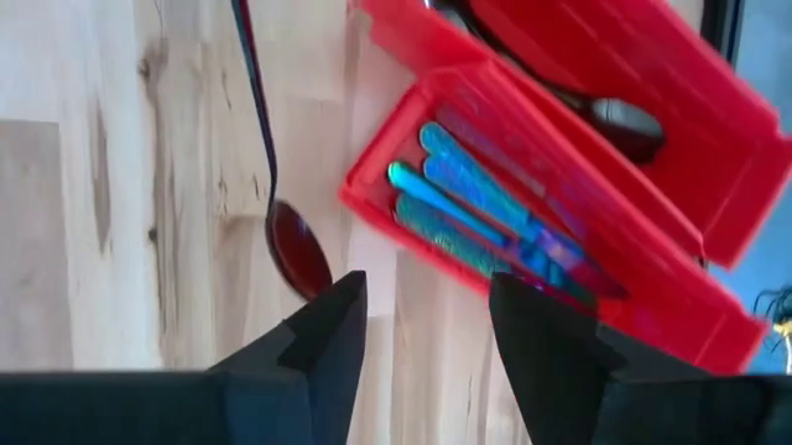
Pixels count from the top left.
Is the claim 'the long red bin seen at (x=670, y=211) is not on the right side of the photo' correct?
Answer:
No
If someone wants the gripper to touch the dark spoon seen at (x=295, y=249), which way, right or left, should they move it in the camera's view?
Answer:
Left
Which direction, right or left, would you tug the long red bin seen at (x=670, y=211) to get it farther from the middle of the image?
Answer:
Right
